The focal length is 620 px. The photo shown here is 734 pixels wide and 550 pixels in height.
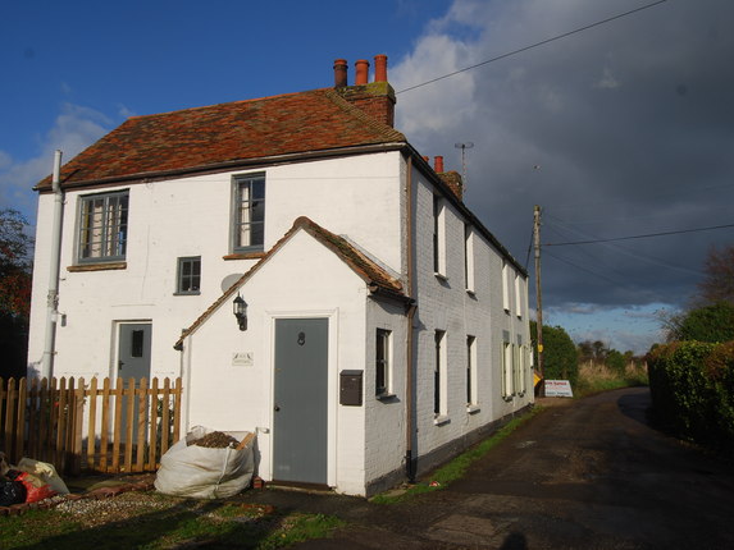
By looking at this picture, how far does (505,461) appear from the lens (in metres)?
12.9

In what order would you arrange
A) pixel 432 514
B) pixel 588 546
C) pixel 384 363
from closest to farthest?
pixel 588 546, pixel 432 514, pixel 384 363

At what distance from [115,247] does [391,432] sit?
25.1ft

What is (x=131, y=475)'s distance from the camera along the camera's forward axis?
1040 centimetres

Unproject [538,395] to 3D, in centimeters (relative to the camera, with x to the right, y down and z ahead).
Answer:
(908, 640, 3255)

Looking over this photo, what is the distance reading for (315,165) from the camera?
11.7 metres

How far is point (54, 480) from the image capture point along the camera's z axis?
8.44 m

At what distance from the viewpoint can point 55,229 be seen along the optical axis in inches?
523

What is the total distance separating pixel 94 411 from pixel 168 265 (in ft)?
12.6

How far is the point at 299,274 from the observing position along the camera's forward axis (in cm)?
978

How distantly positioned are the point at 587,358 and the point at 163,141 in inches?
1796

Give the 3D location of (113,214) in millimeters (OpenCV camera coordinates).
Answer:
(-5639, -1354, 13685)

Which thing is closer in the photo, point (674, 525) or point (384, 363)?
point (674, 525)

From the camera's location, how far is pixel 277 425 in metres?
9.58

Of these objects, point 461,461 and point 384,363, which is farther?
point 461,461

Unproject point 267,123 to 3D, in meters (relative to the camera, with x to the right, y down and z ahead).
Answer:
(-2.28, -3.46, 14.02)

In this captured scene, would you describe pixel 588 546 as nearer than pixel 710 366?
Yes

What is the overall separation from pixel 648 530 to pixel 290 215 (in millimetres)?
7764

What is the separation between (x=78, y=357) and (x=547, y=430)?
42.0 feet

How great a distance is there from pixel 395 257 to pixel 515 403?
41.5ft

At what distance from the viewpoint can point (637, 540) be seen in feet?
23.3

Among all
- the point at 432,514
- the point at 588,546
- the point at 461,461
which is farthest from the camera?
the point at 461,461

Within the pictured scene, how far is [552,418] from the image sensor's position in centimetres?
2142
